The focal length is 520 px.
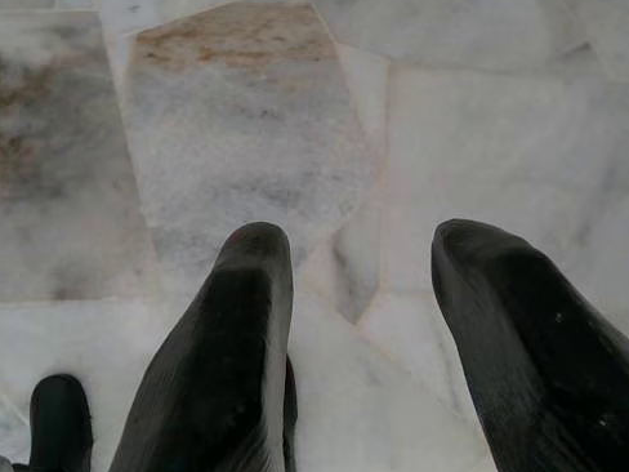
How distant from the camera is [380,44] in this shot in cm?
72.9

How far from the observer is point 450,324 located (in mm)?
94

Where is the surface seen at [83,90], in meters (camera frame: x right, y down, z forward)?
(-0.330, -0.207, 0.723)

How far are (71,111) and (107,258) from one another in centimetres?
21.9

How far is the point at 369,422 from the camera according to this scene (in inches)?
26.05

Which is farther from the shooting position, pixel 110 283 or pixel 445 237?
pixel 110 283

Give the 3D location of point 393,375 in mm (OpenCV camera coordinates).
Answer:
(99, 175, 668)

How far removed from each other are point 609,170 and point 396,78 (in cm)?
31.7

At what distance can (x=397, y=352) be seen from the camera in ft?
2.20

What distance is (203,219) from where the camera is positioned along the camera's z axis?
694 mm

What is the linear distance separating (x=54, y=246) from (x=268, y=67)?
1.249 feet

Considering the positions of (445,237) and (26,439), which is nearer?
(445,237)

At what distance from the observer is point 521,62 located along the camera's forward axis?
74.0 cm

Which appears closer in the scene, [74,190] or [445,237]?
[445,237]

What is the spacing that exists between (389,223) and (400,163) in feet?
0.28

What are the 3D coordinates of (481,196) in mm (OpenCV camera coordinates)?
(224, -53, 698)

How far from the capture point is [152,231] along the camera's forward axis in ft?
2.27

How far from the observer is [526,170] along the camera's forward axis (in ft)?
2.31

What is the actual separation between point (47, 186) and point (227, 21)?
0.34 meters

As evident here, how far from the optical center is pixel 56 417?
2.041 ft

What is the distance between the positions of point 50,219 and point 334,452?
1.570ft
